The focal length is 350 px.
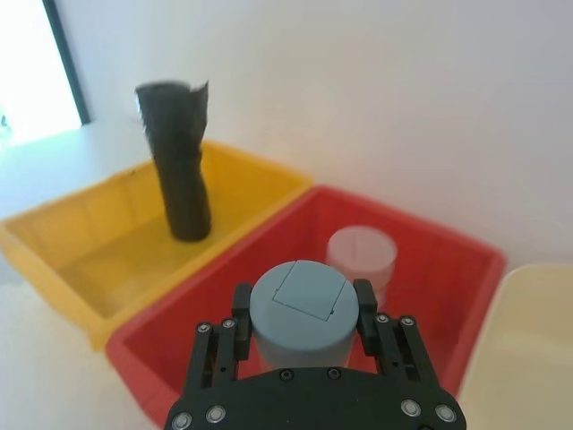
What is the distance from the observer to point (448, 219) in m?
0.370

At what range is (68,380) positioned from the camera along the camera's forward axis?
0.901 ft

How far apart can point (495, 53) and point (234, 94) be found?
1.049ft

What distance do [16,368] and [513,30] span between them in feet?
1.550

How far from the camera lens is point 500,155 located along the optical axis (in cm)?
31.0

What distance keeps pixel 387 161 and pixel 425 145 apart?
4.7 cm

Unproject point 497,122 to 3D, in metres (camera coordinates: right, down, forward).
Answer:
(0.179, -0.080, 0.299)

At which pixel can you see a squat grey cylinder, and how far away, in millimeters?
[303, 326], 143 millimeters

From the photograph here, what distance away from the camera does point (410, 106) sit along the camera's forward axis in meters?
0.337

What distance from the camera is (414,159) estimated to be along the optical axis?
1.181 feet

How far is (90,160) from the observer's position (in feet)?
1.870

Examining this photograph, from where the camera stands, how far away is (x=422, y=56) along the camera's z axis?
0.311m

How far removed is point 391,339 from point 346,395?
0.043 meters

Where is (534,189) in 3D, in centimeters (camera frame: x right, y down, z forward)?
(21.9, -2.3, 30.9)

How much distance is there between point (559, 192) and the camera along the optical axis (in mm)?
299

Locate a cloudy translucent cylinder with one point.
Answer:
(360, 254)

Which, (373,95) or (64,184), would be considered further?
(64,184)

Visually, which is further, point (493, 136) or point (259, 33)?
point (259, 33)
